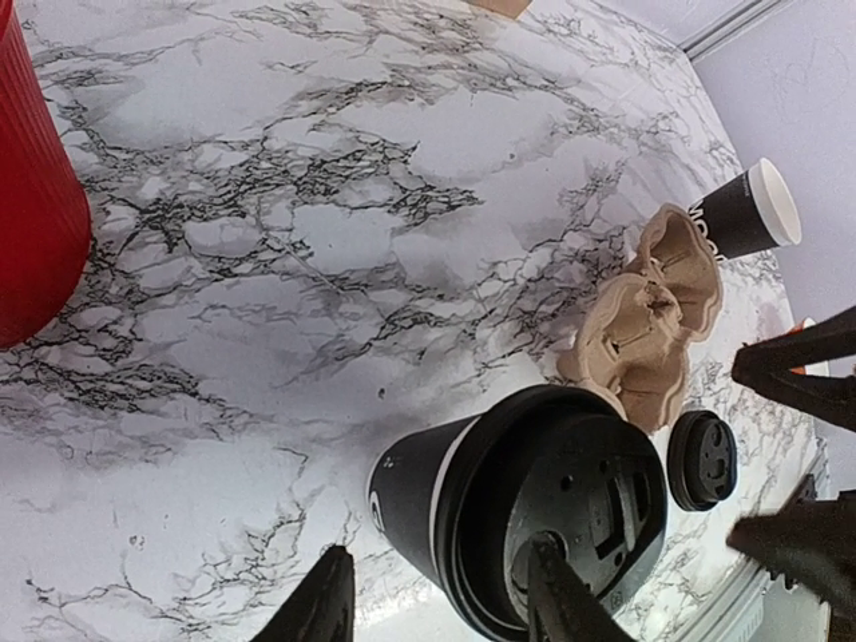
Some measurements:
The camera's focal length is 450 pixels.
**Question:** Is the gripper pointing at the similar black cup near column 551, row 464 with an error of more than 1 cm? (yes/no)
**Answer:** Yes.

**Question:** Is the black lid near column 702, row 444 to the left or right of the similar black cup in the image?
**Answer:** right

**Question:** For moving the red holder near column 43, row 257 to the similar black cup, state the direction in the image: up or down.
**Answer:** down

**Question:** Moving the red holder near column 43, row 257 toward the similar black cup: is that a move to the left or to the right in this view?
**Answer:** right

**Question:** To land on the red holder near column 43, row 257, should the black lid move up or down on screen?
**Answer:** up

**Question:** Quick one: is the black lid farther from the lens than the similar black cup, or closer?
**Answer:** farther

